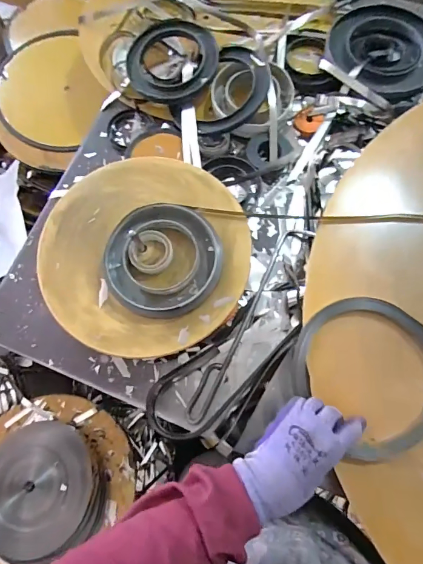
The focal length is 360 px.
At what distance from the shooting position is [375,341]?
1.495 feet

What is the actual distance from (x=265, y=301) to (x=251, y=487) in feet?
0.840

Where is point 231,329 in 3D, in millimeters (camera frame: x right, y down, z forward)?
(28, 67, 519)

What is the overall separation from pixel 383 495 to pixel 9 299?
559 millimetres

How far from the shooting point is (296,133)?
61.2cm

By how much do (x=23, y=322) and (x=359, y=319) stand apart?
0.474 meters

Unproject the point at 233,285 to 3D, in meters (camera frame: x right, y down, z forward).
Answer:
(0.029, 0.004, 0.484)

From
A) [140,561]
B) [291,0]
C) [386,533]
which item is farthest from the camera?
[291,0]

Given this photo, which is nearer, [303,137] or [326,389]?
[326,389]

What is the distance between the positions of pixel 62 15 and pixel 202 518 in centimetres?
112.7

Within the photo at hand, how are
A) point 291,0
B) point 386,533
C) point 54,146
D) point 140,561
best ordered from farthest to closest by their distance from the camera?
point 54,146 > point 291,0 > point 386,533 > point 140,561

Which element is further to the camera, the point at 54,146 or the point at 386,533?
the point at 54,146

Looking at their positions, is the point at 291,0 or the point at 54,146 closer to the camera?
the point at 291,0

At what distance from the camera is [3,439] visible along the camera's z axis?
30.06 inches

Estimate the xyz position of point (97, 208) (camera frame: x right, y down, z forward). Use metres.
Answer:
(-0.164, -0.106, 0.523)

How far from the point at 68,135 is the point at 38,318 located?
1.397ft

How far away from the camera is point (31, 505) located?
2.178 ft

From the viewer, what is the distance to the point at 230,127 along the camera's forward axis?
59.2cm

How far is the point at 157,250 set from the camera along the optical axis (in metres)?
0.507

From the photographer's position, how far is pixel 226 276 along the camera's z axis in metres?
0.487

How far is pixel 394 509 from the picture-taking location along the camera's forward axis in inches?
16.12

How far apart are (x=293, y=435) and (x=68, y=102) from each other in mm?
786

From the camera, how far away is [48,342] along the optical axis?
52.7 cm
